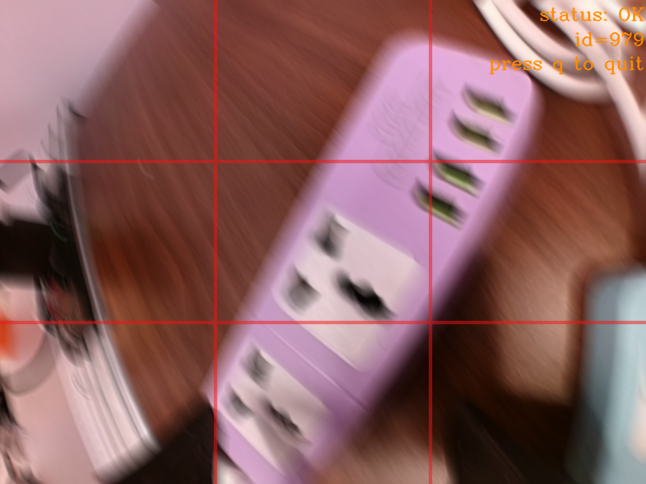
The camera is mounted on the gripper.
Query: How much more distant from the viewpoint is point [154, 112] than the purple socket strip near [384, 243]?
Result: roughly 12.3 centimetres
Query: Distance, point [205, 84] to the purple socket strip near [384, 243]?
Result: roughly 16.4 centimetres
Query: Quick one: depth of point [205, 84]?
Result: roughly 18.7 centimetres
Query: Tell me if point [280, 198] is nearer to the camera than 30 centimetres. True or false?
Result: true
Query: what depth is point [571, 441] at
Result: roughly 8.0 centimetres
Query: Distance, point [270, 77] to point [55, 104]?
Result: roughly 38.2 centimetres
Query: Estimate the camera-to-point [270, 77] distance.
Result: roughly 16.1 centimetres
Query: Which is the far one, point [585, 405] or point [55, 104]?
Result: point [55, 104]
